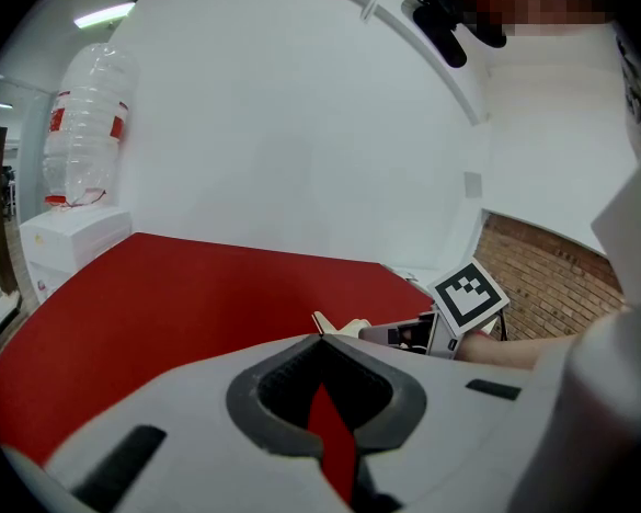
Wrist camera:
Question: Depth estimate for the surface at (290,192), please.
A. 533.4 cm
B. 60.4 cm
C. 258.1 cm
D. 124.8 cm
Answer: B

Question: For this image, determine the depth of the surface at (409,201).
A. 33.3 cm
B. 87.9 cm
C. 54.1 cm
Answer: B

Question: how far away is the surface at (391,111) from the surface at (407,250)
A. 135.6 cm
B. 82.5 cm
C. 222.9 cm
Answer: B

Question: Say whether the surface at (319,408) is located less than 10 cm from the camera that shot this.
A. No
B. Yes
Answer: A

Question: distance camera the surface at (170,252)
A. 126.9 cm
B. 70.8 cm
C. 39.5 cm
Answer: C

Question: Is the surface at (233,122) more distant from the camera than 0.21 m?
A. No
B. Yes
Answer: B

